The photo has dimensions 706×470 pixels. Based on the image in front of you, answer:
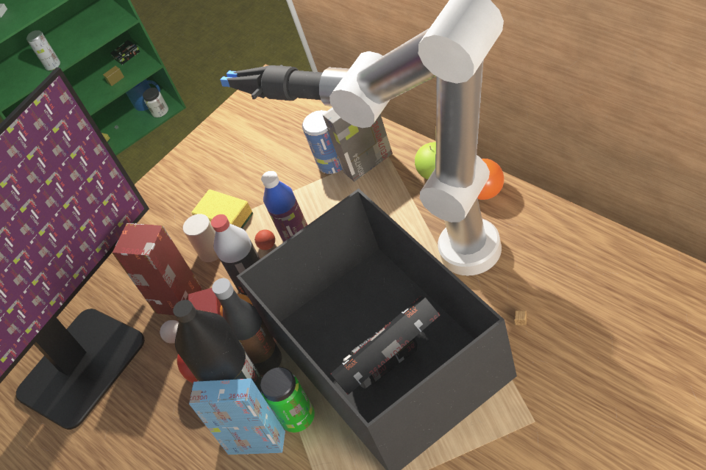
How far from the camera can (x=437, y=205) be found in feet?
5.208

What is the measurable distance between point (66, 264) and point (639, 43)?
3.386 ft

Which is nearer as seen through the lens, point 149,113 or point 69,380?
point 69,380

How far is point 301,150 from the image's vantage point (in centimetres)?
201.1

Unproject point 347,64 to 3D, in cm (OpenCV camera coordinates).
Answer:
(-1.3, -39.8, 225.3)

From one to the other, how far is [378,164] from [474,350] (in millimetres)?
600

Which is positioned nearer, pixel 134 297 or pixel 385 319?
pixel 385 319

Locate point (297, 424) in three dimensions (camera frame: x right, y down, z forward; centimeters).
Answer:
(-9.1, 31.0, 157.5)

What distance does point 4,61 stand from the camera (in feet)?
10.750

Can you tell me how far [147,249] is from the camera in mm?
1670

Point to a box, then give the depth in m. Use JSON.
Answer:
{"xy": [155, 266], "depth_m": 1.684}

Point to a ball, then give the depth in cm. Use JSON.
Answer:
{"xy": [265, 239], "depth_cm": 183.3}

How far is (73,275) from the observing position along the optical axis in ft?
5.585

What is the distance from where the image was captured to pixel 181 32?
151.57 inches

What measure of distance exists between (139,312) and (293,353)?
0.387m

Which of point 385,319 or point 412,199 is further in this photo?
point 412,199

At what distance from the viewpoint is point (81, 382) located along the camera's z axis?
5.782 feet

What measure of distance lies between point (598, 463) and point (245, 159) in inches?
38.48

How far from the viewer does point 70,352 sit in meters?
1.767
